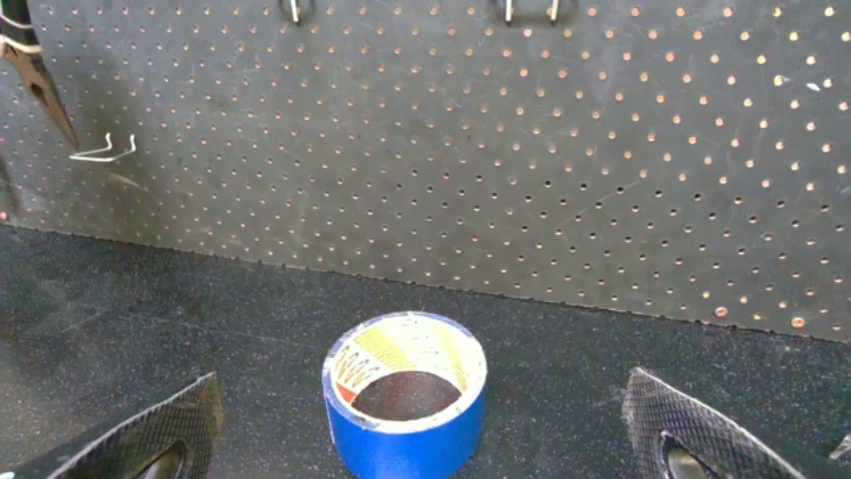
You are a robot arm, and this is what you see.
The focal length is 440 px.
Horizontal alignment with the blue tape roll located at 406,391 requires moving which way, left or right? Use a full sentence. The side of the gripper that the blue tape roll located at 406,391 is on is the left.
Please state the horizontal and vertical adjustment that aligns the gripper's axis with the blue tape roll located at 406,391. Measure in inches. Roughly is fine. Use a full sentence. Aligning the claw with the blue tape roll located at 406,391 in the tool frame takes 1 inch left and 6 inches down.
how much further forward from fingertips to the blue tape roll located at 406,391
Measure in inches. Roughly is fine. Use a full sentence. Measured along the approach axis, the fingertips are short of the blue tape roll located at 406,391 by 5 inches.
